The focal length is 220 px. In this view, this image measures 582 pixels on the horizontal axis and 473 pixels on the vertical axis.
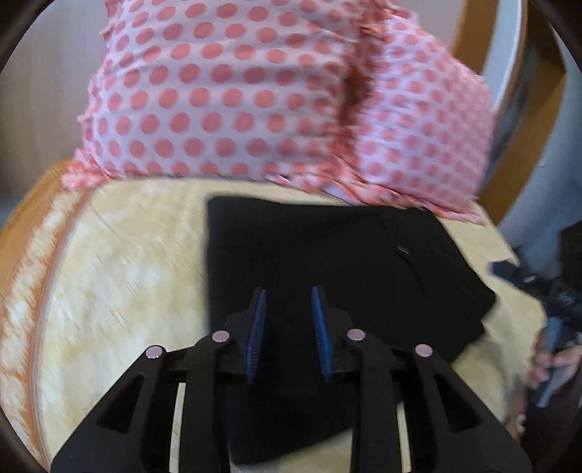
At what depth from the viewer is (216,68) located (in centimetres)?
22.7

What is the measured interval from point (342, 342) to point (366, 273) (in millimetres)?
141

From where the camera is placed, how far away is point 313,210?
241mm

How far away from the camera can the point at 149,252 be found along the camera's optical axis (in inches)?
7.94

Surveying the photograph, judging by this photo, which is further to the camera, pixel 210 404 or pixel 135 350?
pixel 135 350

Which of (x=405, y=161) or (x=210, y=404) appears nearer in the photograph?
(x=210, y=404)

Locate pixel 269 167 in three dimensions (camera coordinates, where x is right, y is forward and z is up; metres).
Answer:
(-0.030, 0.319, 0.103)

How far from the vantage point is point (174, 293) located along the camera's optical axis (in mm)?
179

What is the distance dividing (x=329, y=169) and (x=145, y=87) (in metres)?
0.311

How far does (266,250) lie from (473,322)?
0.804 feet

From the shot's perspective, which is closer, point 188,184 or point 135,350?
point 135,350

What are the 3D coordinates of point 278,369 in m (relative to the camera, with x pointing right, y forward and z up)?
(-0.008, 0.133, -0.089)

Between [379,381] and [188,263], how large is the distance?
0.200 metres

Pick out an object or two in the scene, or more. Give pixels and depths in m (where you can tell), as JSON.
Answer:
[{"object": "cream bedspread", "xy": [120, 277], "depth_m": 0.172}, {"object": "black pants", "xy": [327, 262], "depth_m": 0.204}, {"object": "wooden headboard", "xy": [538, 73]}]

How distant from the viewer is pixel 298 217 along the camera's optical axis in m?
0.226

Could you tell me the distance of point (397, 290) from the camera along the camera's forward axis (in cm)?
19.8

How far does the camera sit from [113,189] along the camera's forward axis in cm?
25.5

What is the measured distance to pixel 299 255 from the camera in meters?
0.200
